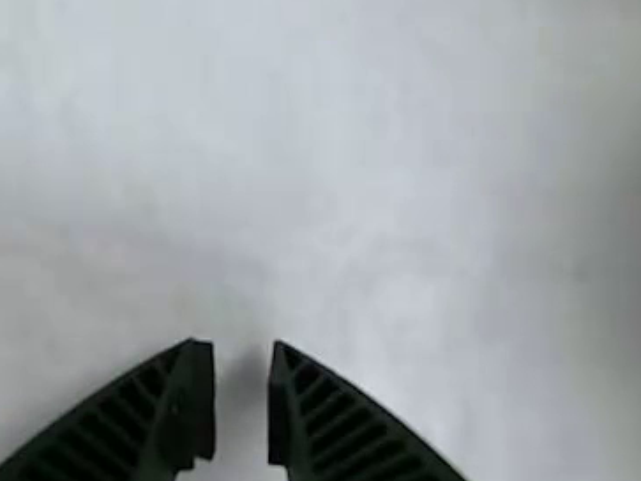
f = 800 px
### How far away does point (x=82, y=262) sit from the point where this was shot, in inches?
6 in

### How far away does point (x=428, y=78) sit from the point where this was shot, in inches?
6 in

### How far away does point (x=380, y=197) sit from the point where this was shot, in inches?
6 in

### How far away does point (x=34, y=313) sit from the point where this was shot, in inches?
6 in

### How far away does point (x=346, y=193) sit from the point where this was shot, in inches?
6 in

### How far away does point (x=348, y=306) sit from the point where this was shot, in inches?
6 in

